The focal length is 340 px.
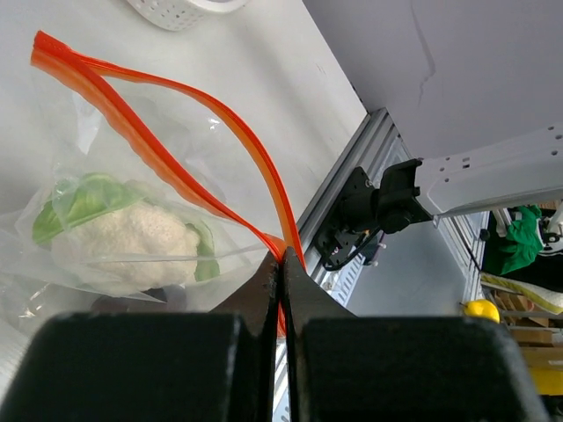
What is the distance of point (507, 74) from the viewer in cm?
60.4

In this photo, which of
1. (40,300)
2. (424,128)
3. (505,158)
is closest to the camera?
(40,300)

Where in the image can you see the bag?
(177,168)

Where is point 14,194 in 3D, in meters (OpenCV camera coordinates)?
(-0.212, -0.011, 0.270)

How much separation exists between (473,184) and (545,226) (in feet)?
3.732

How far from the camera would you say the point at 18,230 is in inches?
10.51

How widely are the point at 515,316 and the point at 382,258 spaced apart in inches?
163.48

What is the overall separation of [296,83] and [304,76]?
3.0 centimetres

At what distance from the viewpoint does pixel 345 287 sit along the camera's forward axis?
542mm

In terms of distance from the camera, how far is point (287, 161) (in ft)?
1.660

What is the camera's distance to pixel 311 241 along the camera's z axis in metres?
0.509

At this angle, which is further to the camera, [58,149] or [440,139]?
[440,139]

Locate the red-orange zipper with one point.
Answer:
(133, 132)

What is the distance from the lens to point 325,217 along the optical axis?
540 mm

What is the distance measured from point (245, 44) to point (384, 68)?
0.332 meters

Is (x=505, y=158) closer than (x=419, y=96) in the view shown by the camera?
Yes

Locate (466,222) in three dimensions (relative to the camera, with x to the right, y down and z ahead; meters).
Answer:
(0.533, 0.039, 0.983)

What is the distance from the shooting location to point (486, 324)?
0.111ft

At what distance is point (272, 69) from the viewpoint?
1.710 ft
